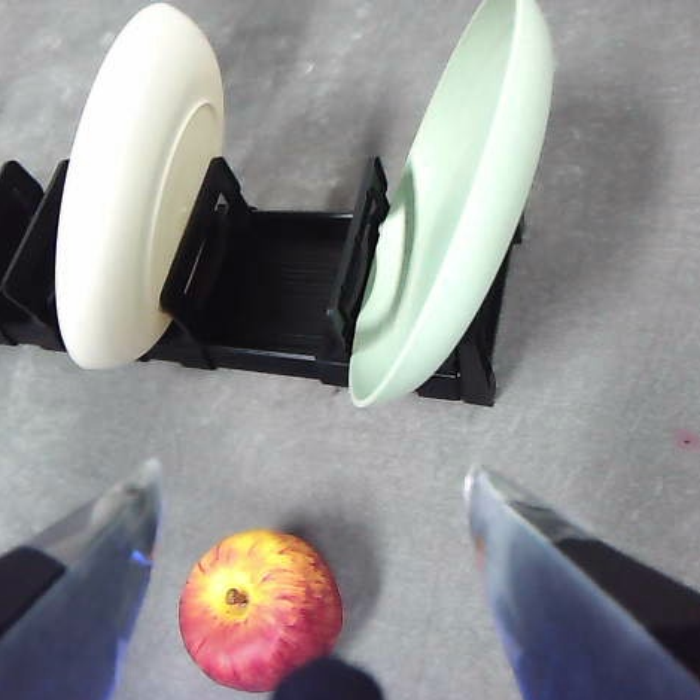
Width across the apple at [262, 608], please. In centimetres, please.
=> I'd estimate 7.2 cm.
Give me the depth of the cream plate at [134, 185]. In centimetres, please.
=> Depth: 29.5 cm.
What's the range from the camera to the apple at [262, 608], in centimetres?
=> The apple at [262, 608] sits about 29.4 cm away.
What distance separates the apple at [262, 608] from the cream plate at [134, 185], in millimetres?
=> approx 194 mm
